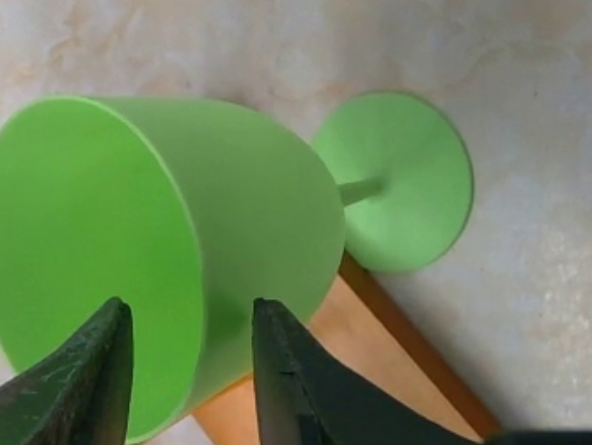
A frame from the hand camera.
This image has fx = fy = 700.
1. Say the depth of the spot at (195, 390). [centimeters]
14.5 cm.
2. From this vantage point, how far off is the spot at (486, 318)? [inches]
11.0 in.
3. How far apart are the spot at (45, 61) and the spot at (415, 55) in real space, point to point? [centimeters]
22.6 cm.
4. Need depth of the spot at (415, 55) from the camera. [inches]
10.9 in.
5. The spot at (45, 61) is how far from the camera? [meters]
0.392 m.
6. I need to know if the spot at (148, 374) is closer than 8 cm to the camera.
Nope.
